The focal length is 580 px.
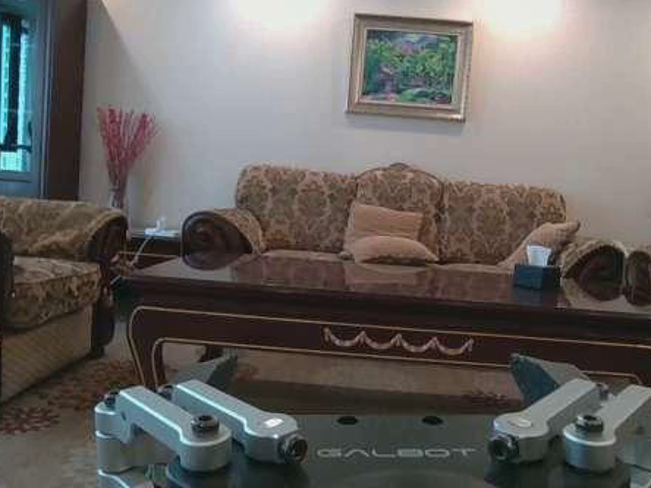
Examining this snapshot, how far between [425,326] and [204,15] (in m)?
2.999

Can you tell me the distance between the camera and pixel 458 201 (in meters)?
3.536

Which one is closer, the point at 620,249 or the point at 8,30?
the point at 620,249

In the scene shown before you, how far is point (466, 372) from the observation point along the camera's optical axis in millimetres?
2530

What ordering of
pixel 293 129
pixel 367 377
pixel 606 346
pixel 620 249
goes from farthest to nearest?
pixel 293 129, pixel 620 249, pixel 367 377, pixel 606 346

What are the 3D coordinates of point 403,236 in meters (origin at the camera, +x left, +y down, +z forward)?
(-0.473, -0.045, 3.447)

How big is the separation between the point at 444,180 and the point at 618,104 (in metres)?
1.295

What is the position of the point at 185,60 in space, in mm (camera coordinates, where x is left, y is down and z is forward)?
(947, -1246, 3904)

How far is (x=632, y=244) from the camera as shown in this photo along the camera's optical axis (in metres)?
3.713

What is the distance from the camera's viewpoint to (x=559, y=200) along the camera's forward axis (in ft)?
11.449

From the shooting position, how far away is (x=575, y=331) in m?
1.725

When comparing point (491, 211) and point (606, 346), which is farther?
point (491, 211)

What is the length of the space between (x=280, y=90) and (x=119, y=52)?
1137mm

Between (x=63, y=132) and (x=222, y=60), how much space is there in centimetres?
113.1

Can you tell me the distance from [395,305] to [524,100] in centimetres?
256.9

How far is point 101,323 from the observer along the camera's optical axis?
8.405 feet

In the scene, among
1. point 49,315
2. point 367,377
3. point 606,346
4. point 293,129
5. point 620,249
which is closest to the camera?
point 606,346

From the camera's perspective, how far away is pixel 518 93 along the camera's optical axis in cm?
375.2

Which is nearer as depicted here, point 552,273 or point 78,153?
point 552,273

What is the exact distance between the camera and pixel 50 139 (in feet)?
11.899

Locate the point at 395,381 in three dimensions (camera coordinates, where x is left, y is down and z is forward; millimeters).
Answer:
(-309, 609, 2542)

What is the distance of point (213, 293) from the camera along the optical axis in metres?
1.780

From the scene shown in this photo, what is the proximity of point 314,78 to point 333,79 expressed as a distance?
0.129 metres
